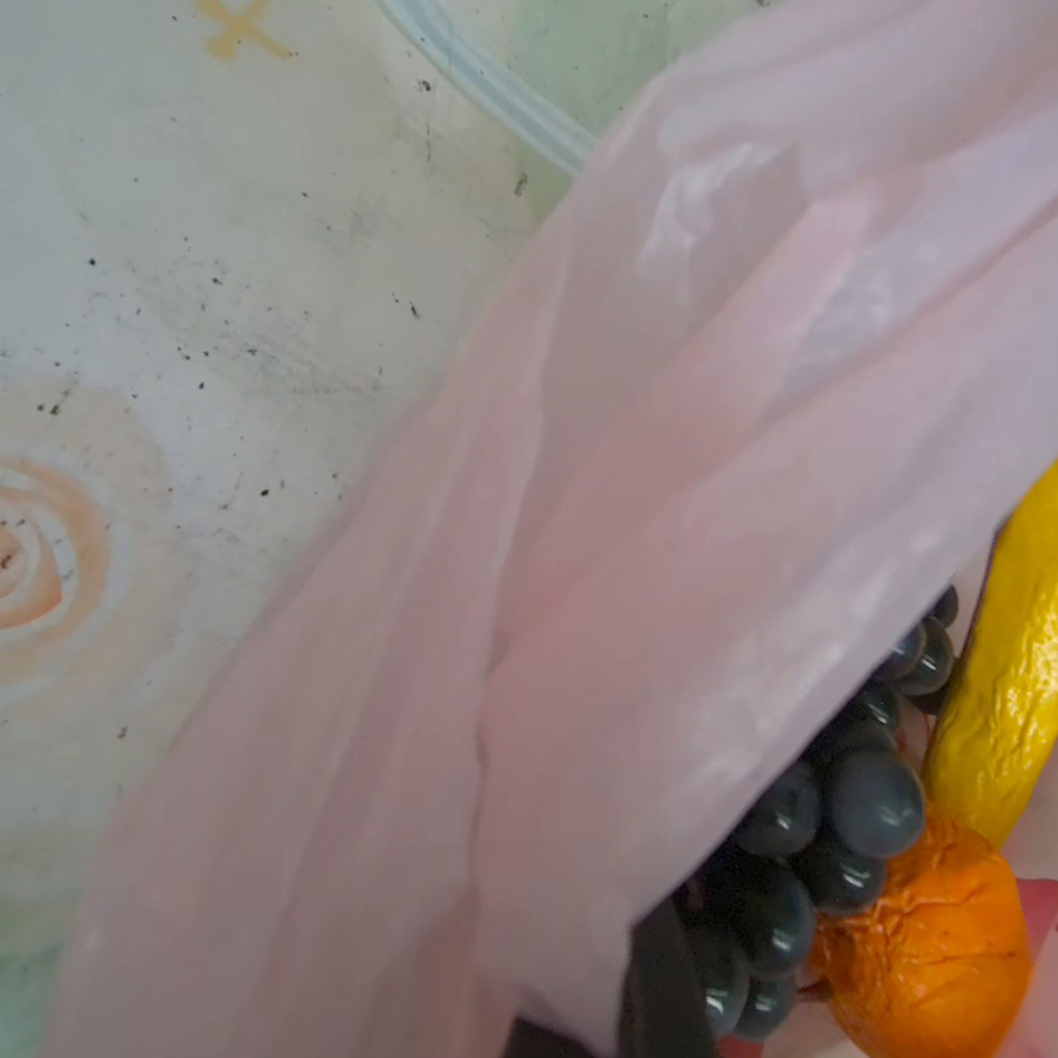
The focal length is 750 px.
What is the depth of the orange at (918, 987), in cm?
15.5
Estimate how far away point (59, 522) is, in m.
0.148
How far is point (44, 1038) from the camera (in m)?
0.125
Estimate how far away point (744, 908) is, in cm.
13.7
